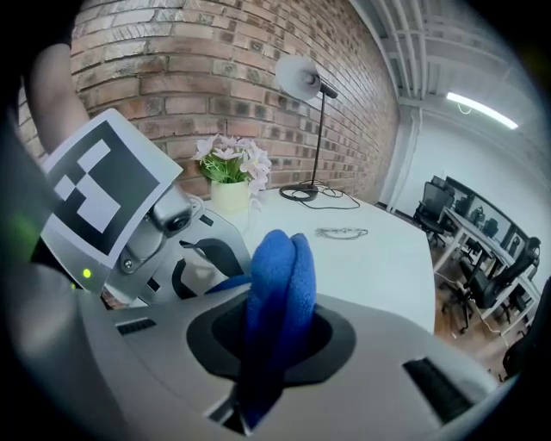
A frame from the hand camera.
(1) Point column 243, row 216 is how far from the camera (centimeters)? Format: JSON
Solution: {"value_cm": 33.1}
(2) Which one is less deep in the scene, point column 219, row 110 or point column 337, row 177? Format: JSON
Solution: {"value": "point column 219, row 110"}
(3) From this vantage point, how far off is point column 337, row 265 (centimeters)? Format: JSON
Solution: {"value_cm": 21.3}
